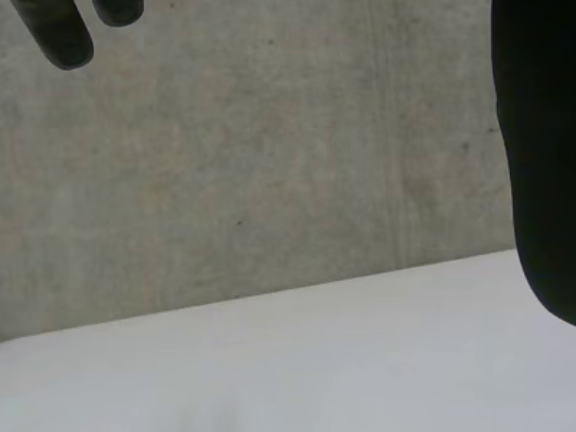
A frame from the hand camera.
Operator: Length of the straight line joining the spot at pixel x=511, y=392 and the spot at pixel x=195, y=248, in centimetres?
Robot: ~41.6 cm
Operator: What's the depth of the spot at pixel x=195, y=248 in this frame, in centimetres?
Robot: ~73.2 cm
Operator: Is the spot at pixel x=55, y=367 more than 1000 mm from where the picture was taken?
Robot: no
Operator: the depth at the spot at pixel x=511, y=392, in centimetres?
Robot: ~47.1 cm
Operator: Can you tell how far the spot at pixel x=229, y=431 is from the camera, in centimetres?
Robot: ~47.9 cm
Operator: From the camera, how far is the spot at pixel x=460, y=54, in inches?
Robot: ~28.0 in
